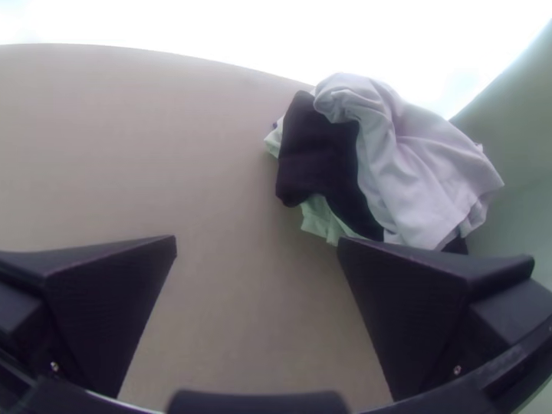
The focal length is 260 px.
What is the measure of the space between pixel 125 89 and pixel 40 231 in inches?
10.72

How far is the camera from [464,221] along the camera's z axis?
0.248 meters

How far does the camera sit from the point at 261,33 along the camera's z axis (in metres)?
0.497

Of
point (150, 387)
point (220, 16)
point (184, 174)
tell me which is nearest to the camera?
point (150, 387)

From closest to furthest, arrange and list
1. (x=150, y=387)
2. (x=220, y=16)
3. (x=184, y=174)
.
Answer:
1. (x=150, y=387)
2. (x=184, y=174)
3. (x=220, y=16)

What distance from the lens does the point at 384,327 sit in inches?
3.00

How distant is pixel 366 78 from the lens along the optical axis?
27.7cm

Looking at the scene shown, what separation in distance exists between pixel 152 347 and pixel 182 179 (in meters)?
0.231

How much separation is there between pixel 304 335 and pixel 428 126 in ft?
1.065

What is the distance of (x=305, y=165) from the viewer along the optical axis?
31.5 cm

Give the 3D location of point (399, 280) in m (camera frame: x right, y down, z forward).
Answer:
(0.036, 0.022, 0.070)

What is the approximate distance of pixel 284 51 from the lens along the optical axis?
49.9 cm

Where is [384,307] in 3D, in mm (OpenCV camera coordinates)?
(36, 34, 78)

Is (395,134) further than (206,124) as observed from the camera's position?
No

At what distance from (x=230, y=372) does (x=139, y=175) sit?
290mm

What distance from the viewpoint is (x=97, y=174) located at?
0.309m

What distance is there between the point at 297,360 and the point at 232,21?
64.1cm

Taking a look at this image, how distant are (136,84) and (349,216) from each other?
399 millimetres

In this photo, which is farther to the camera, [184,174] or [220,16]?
[220,16]

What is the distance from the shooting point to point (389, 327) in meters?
0.073

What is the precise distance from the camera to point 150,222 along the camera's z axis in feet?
1.037

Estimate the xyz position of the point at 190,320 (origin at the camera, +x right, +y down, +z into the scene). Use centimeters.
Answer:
(-10.2, 14.2, 29.3)

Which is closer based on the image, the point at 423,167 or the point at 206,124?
the point at 423,167
